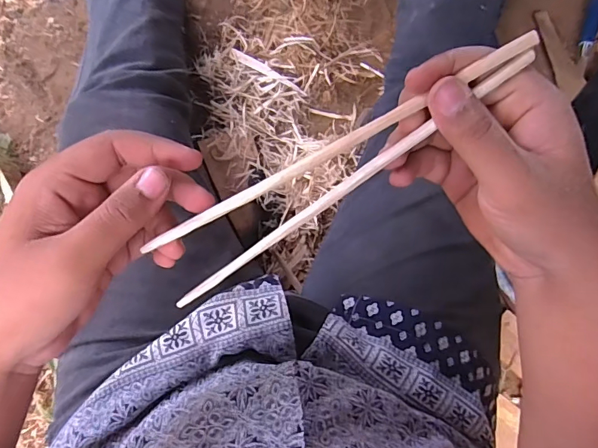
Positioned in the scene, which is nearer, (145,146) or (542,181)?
(542,181)

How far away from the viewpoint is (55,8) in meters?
0.876

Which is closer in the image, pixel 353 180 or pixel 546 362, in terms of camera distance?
pixel 353 180

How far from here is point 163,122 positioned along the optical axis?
53.4 cm

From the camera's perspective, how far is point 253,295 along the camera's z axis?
1.201ft

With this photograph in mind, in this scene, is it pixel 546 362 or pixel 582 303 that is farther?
pixel 546 362

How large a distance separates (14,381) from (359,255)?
317 millimetres

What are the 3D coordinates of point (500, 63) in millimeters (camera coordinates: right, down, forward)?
(102, -82, 218)

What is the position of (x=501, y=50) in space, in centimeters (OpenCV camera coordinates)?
(10.2, -8.7, 21.7)

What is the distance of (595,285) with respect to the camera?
22.3 cm

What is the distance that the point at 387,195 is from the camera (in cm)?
48.6

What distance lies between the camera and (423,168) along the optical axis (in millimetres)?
257

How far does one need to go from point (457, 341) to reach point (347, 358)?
11.3 cm

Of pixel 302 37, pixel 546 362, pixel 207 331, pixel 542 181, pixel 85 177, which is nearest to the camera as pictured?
pixel 542 181

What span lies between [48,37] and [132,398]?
789mm

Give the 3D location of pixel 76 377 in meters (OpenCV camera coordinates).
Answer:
(-0.209, 0.145, 0.404)

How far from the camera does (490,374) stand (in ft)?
1.337

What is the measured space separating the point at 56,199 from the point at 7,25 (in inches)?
37.42

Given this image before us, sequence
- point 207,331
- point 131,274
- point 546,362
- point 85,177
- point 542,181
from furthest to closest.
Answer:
1. point 131,274
2. point 207,331
3. point 546,362
4. point 85,177
5. point 542,181

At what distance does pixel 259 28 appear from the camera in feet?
2.368

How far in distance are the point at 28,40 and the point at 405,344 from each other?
3.058 ft

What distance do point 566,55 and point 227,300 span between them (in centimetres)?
68.8

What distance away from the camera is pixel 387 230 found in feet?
1.499
